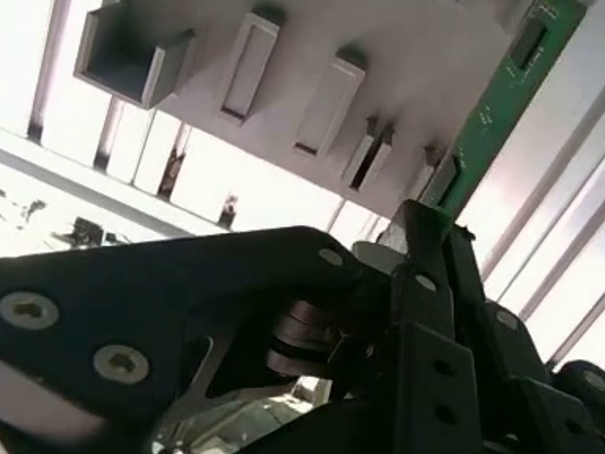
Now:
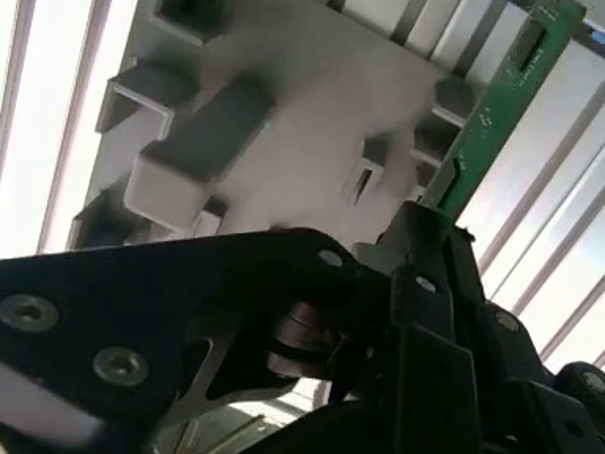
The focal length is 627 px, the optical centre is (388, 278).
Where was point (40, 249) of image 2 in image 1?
[39, 95]
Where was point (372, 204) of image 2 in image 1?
[473, 9]
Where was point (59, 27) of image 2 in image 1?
out of view
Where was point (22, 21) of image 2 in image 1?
out of view
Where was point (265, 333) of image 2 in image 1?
on the gripper
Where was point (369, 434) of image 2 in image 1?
on the gripper
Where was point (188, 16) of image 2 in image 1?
out of view
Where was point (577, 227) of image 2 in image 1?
out of view
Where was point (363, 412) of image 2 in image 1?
on the gripper
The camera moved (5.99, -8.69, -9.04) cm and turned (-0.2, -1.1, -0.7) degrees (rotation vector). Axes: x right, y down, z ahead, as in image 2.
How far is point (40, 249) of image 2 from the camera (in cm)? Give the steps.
Same point in image 1: (39, 95)
Lens distortion: small
Corrected for the turn = (39, 95) rotated by (0.2, 1.1, 0.7) degrees = (56, 90)
Parallax in y = 90 - 249 = -159 px
Pixels from centre = 90 - 278 = -188 px
Depth = (focal length · move down - pixels from centre · move ahead) / parallax = (627 · (-8.69) - (-188) · (-9.04)) / (-159) = (-5448.63 - 1699.52) / (-159) = -7148.15 / (-159) = 45.0 cm
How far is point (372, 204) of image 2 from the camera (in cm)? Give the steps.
Same point in image 1: (473, 9)
Lens distortion: small
Corrected for the turn = (473, 9) rotated by (0.2, 1.1, 0.7) degrees = (489, 7)
Parallax in y = 7 - 204 = -197 px
Pixels from centre = 7 - 278 = -271 px
Depth = (focal length · move down - pixels from centre · move ahead) / parallax = (627 · (-8.69) - (-271) · (-9.04)) / (-197) = (-5448.63 - 2449.84) / (-197) = -7898.47 / (-197) = 40.1 cm
